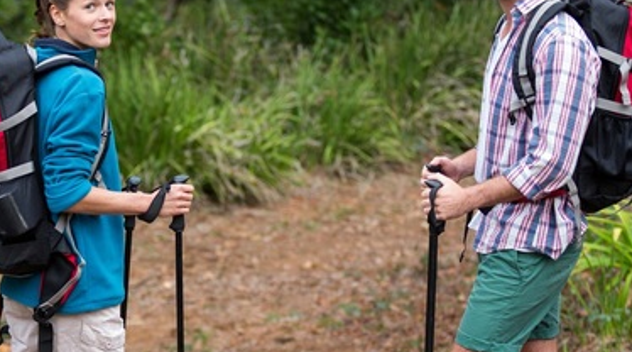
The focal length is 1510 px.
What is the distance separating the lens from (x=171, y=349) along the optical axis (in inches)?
356

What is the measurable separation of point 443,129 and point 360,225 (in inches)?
95.0

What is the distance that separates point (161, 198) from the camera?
4.66m

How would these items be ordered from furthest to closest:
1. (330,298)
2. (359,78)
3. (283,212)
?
(359,78) > (283,212) > (330,298)

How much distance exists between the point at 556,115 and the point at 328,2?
11.2 m

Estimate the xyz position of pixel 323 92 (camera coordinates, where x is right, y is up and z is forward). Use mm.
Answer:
(64, 734, 13447)

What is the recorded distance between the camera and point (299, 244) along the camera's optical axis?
11.2 meters

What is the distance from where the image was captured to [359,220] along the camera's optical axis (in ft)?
38.6

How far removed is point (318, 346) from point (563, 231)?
4317 mm

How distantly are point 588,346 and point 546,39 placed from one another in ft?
10.4

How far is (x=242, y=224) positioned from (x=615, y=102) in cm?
707

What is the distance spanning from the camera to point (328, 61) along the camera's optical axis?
15208 mm

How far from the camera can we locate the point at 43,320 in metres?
4.64

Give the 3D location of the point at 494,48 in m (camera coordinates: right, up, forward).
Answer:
(0.57, 0.41, 4.97)

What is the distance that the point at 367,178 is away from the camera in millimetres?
12942

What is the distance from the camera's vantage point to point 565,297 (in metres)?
8.08

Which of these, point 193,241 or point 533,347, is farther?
point 193,241

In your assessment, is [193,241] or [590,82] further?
[193,241]

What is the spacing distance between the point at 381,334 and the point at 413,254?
71.7 inches

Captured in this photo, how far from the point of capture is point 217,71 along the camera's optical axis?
1399 cm

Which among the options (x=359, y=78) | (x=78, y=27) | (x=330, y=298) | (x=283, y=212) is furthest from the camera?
(x=359, y=78)

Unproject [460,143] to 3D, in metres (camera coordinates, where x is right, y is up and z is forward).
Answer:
(1.28, 0.29, 13.56)

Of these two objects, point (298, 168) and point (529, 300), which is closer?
point (529, 300)
